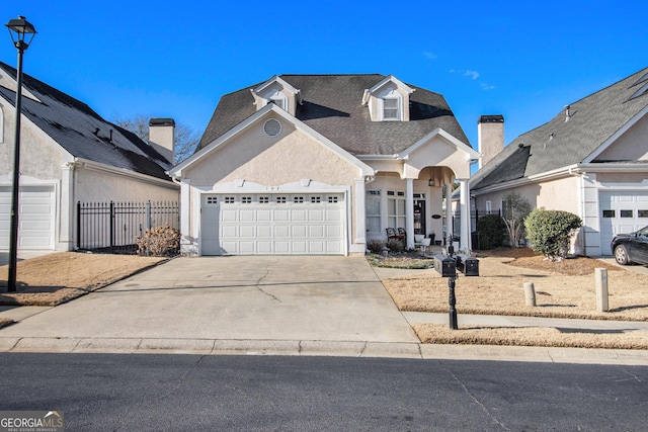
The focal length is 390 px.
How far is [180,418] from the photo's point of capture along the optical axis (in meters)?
3.47

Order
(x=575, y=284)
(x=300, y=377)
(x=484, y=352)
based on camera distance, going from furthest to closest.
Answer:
(x=575, y=284)
(x=484, y=352)
(x=300, y=377)

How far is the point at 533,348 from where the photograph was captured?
548 centimetres

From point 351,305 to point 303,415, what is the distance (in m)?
4.16

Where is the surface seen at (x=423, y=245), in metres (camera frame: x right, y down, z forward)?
(4.10, 1.21, 15.93)

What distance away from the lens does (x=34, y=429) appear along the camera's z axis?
11.0ft

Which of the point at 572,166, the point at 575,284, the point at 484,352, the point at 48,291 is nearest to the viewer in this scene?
the point at 484,352

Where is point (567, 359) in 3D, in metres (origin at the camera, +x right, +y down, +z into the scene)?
(3.28, 1.94, 5.21)

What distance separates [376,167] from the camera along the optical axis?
16.0 meters

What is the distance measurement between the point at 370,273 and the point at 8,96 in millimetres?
14534

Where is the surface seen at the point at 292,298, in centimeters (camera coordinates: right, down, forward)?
(-66, 173, 805)

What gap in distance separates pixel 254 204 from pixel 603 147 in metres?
12.5

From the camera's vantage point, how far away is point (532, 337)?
5660 millimetres

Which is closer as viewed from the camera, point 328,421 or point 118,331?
point 328,421

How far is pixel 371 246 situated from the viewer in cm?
1508

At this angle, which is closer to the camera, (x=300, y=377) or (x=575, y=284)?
(x=300, y=377)

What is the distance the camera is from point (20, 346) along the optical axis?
5.51 metres

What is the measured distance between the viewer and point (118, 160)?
55.6ft

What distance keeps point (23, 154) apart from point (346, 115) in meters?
12.8

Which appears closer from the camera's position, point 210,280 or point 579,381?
point 579,381

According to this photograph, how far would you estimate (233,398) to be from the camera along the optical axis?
3.90 m

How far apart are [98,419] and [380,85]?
16.5 meters

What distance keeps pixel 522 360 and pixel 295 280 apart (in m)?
5.75
